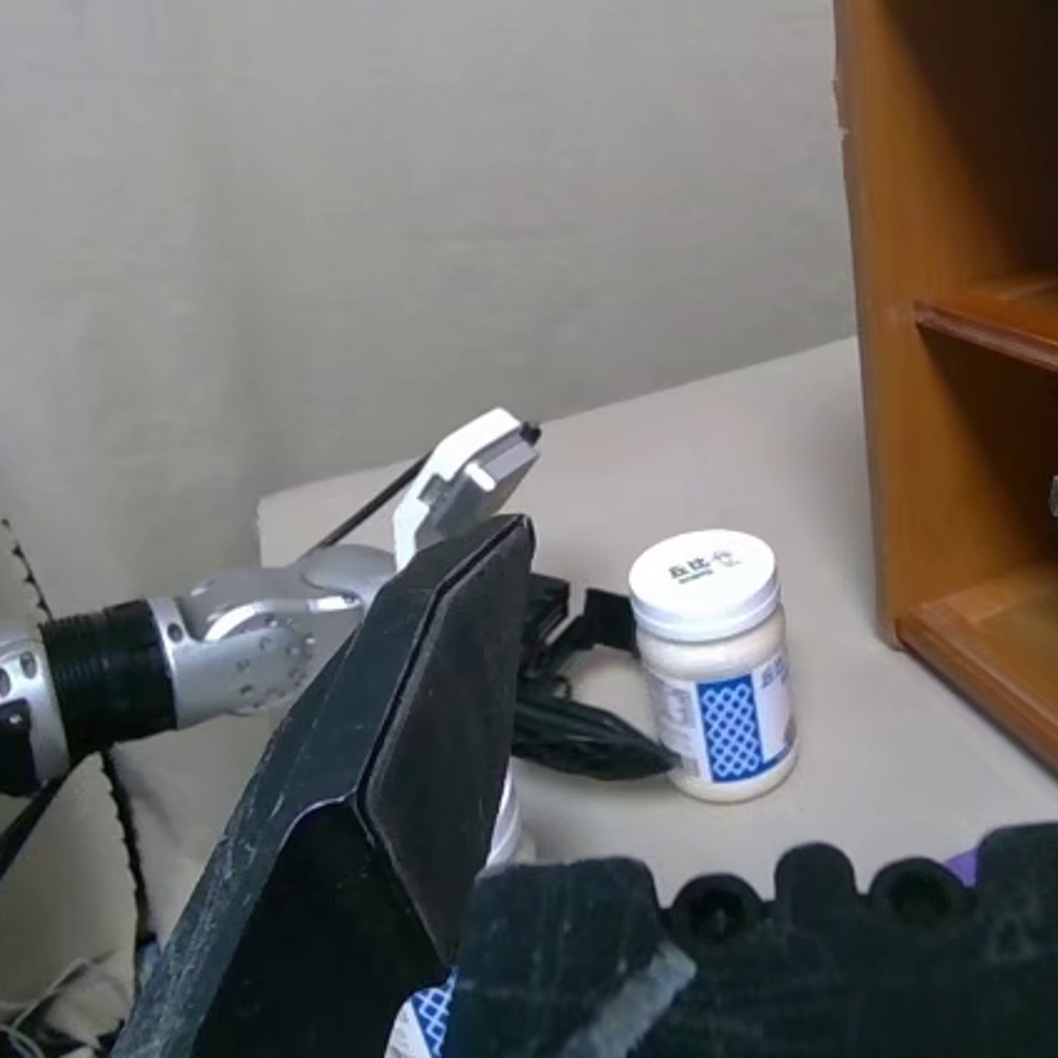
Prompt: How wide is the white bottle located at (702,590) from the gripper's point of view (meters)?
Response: roughly 0.06 meters

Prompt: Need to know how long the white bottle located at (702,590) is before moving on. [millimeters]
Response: roughly 108 millimeters

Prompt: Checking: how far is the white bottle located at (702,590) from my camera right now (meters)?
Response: roughly 0.39 meters

